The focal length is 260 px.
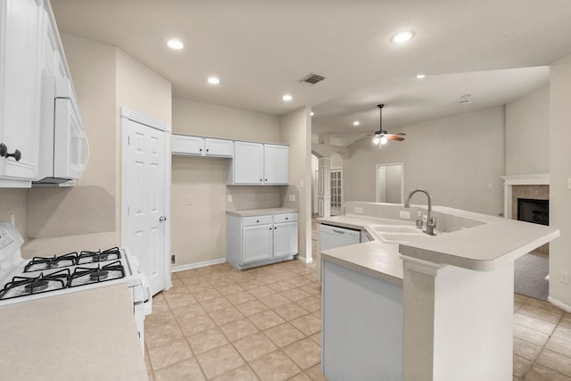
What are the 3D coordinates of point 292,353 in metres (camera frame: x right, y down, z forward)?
(0.05, 1.25, 1.99)

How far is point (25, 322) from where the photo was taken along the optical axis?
81 centimetres

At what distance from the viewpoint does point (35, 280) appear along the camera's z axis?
1.09 m

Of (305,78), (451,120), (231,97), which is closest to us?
(305,78)

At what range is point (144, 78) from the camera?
282 cm

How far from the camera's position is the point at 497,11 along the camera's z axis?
191 cm

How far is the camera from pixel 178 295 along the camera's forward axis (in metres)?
3.03

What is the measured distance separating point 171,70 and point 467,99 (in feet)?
16.2

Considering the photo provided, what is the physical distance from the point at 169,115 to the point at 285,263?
2787 millimetres

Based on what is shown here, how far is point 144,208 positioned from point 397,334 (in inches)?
105

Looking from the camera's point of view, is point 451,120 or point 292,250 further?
point 451,120

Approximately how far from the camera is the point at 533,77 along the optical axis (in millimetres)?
3865

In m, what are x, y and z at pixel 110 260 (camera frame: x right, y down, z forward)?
(-0.99, 0.39, 1.46)

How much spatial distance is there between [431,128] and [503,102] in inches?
57.5

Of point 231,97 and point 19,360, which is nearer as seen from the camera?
point 19,360

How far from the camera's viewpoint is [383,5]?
6.11 feet

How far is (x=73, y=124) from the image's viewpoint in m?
1.24

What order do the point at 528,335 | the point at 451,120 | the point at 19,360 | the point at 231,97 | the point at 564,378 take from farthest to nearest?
the point at 451,120, the point at 231,97, the point at 528,335, the point at 564,378, the point at 19,360

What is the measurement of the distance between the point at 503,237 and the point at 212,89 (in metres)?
3.48

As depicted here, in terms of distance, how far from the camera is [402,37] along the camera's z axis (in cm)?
225

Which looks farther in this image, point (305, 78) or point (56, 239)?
point (305, 78)

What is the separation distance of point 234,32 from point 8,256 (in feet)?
7.05

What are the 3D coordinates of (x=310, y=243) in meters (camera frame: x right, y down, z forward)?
(0.42, 0.89, 4.41)
